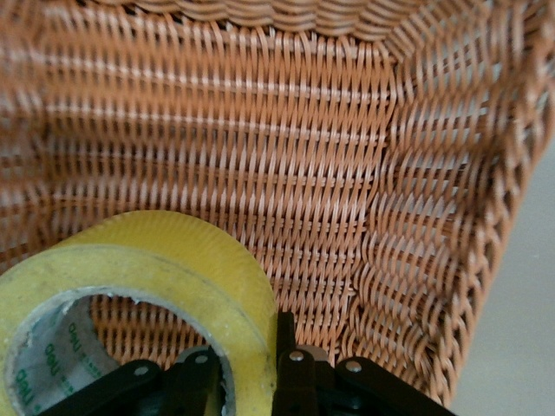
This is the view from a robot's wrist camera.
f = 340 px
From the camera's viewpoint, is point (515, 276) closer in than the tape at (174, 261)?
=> no
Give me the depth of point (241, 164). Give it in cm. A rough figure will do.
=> Point (241, 164) sits about 17 centimeters away.
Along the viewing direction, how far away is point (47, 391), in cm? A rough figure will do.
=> That's 13 centimeters.
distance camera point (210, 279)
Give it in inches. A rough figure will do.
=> Depth: 4 inches.
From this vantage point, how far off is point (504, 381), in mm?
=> Somewhere near 234 millimeters.
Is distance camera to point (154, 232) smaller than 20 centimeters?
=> yes
